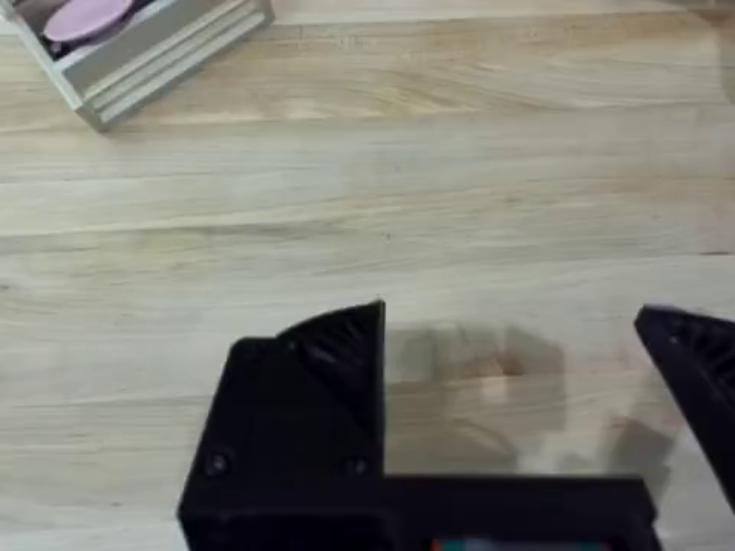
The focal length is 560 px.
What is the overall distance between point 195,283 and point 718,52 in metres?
0.511

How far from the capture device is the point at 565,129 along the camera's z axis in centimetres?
48.8

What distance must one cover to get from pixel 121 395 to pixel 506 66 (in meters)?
0.432

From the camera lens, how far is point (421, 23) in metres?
0.515

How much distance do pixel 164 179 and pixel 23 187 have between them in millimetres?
120

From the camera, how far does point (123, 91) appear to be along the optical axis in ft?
1.605

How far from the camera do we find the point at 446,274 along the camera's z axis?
462mm

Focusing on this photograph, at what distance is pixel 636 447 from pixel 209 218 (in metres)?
0.393

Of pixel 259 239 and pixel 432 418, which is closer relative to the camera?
pixel 432 418

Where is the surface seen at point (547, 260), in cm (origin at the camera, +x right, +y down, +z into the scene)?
(15.1, -1.2, 46.2)

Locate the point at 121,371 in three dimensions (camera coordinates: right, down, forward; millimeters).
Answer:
(-196, 77, 452)

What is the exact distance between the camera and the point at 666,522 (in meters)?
0.414

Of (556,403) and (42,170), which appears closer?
(556,403)

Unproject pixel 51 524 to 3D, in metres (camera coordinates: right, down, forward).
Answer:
(-0.239, 0.188, 0.429)

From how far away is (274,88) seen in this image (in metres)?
0.504

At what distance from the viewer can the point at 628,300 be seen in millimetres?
454

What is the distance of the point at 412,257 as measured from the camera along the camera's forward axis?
0.466 meters

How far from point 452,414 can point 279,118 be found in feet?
0.963

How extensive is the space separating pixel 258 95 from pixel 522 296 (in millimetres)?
291

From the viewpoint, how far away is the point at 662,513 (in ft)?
1.363

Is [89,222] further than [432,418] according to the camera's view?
Yes
